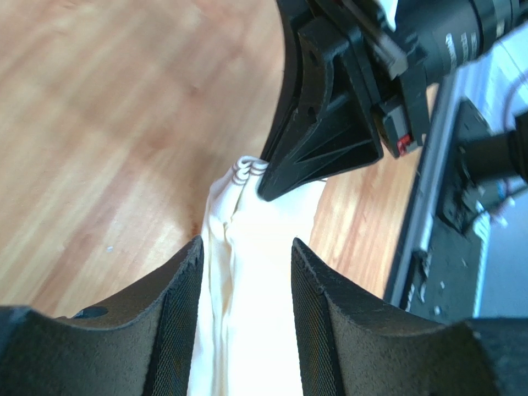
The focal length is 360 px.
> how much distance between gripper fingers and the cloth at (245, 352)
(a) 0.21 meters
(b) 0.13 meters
(b)
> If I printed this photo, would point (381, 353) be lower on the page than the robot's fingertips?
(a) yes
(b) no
(a)
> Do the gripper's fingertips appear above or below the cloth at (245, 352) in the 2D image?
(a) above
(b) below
(a)
